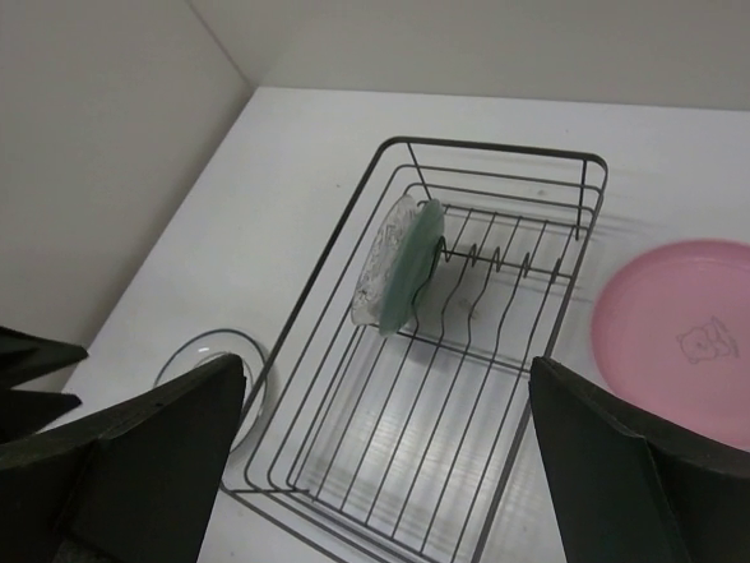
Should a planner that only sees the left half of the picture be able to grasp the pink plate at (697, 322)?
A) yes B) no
B
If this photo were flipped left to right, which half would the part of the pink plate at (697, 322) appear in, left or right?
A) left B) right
A
